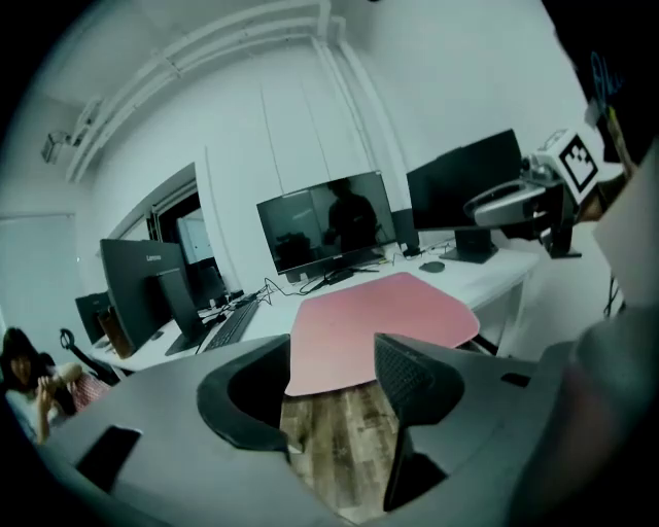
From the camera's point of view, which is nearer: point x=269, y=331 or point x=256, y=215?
point x=269, y=331
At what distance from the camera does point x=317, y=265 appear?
84.7 centimetres
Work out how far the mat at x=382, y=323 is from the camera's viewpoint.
35.3 centimetres
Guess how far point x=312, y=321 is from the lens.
44.9 centimetres
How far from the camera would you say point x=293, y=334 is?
40.5 centimetres
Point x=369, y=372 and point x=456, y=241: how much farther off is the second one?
38.2 centimetres
